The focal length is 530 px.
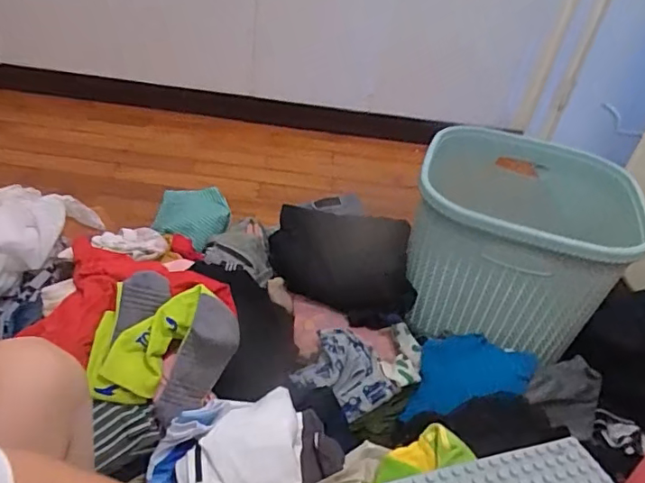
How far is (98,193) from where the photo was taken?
147.5 cm

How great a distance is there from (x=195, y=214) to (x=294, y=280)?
0.32 m

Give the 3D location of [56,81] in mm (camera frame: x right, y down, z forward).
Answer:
(-991, -596, 1880)

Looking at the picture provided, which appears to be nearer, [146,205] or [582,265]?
[582,265]

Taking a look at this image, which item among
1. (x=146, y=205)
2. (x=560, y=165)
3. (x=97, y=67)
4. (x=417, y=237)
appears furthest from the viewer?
(x=97, y=67)

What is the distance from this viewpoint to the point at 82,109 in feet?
5.99

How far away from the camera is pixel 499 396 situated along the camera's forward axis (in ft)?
2.84

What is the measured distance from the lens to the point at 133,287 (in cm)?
79.9

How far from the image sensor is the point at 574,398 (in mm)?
942

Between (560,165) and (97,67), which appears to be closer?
(560,165)

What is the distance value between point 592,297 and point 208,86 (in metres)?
1.41

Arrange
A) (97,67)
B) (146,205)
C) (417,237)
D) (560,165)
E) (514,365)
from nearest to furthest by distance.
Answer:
(514,365) < (417,237) < (560,165) < (146,205) < (97,67)

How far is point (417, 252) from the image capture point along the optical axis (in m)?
1.06

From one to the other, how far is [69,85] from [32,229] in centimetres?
111.8

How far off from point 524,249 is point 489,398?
260 millimetres

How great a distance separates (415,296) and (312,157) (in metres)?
0.89

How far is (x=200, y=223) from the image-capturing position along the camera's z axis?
1.26 m

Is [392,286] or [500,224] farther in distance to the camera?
[392,286]

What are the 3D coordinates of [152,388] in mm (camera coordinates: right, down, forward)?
(-253, 218, 762)

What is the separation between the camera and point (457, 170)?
1277mm

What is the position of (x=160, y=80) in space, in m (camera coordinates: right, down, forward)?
(-0.581, -0.574, 1.832)

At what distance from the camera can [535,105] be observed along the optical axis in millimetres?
1937

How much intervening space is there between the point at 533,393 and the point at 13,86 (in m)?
1.93
